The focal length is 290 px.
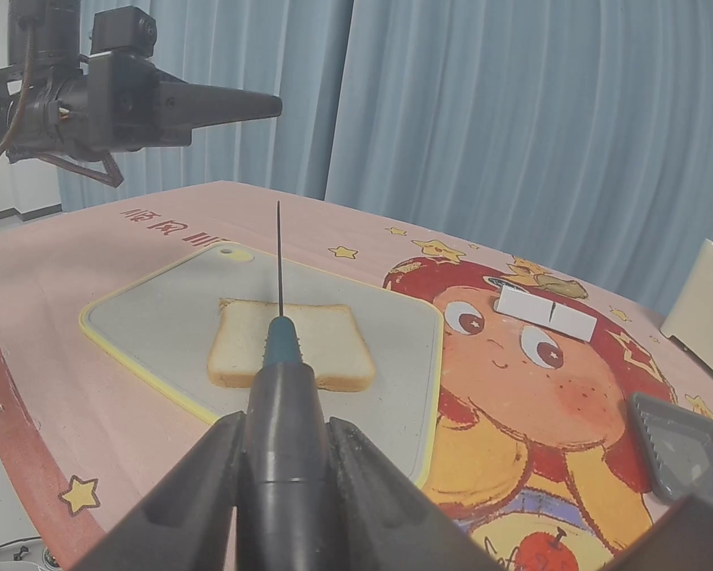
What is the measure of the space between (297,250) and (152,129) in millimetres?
231

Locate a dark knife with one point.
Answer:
(280,261)

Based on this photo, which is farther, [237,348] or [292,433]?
[237,348]

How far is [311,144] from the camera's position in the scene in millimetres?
1007

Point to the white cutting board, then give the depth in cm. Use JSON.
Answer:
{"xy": [165, 322], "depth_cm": 18.4}

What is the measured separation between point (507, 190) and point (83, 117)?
1.057 m

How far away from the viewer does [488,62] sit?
761mm

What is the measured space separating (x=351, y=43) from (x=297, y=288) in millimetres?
985

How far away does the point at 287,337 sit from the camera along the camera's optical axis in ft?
0.302

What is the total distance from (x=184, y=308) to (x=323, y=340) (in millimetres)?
113

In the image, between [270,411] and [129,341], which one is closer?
[270,411]

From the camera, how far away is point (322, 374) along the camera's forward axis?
0.169 m

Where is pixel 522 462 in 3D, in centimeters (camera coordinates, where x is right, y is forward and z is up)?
(10.3, 15.4, -10.4)

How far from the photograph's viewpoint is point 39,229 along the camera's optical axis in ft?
0.828

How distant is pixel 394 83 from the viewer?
0.878 metres

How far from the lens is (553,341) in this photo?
0.283m

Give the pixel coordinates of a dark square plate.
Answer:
(688,452)

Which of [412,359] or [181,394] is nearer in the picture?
[181,394]

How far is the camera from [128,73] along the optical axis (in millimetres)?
97

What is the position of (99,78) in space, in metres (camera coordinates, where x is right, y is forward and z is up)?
(-0.119, 0.085, 0.102)
